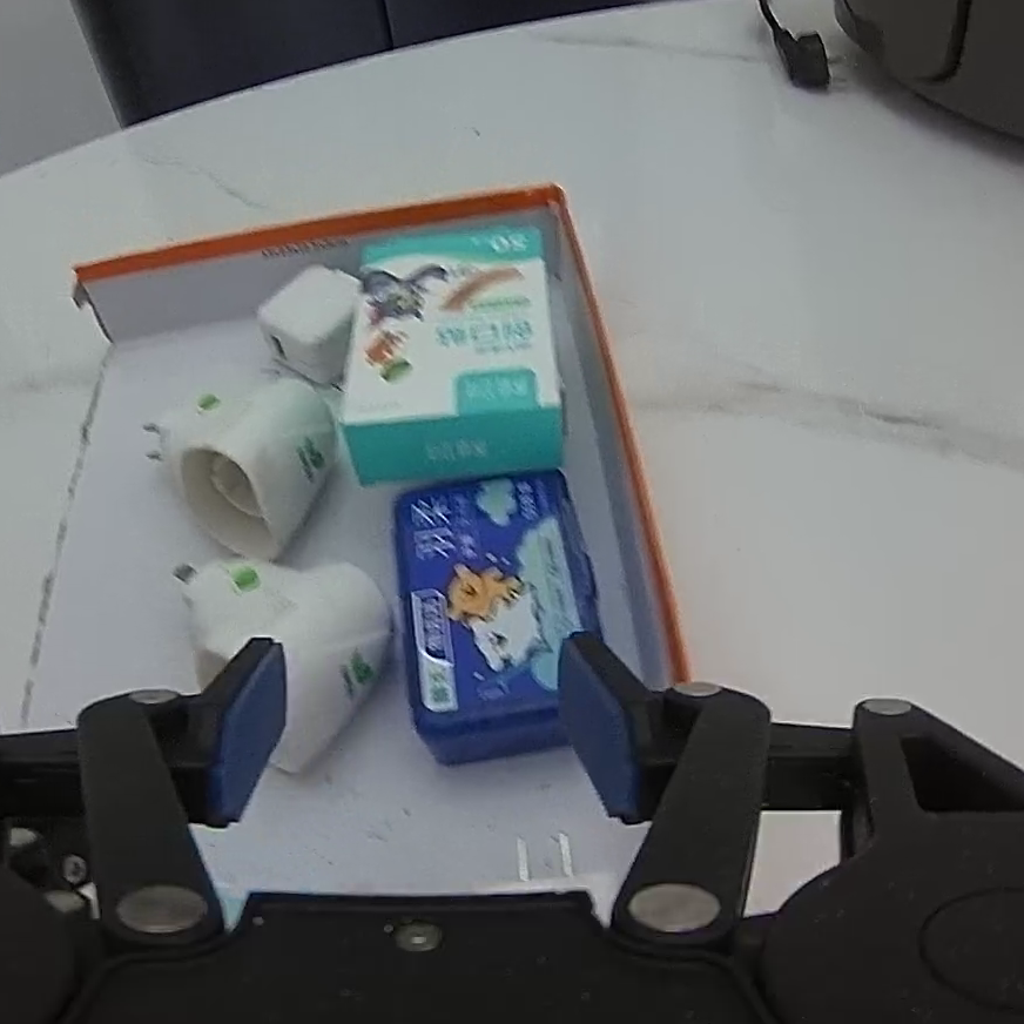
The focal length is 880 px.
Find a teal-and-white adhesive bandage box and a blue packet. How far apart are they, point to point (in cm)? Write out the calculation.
Teal-and-white adhesive bandage box: pixel (455, 388), depth ≈ 27.4 cm
Blue packet: pixel (493, 563), depth ≈ 26.7 cm
Gap in the image plane ≈ 5.5 cm
Depth gap = 27.4 - 26.7 = 0.7 cm
Total distance = √(gap in the image plane² + depth gap²) = √(5.5² + 0.7²) = 5.5 cm
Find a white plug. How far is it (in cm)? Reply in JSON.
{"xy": [330, 620], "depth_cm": 24.9}
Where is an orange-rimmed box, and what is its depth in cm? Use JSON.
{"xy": [376, 816], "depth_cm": 25.2}
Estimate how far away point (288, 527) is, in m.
0.302
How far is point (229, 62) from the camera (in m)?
1.277
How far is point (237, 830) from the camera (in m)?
0.255
